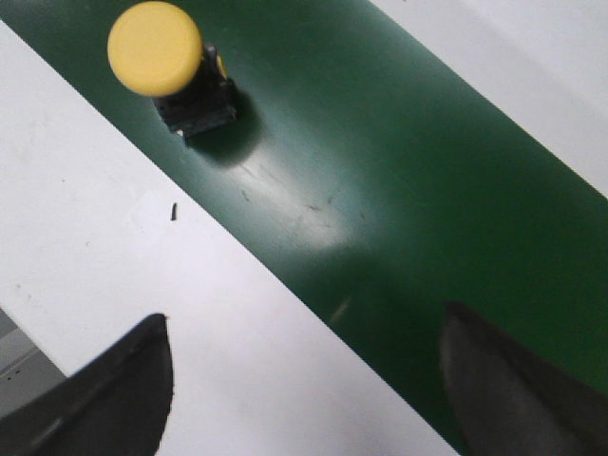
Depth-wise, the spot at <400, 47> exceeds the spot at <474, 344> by 16.5 centimeters.
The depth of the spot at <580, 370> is 24.2 centimeters.
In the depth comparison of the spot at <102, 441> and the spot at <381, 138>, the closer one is the spot at <102, 441>.
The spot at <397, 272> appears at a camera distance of 25.2 centimeters.
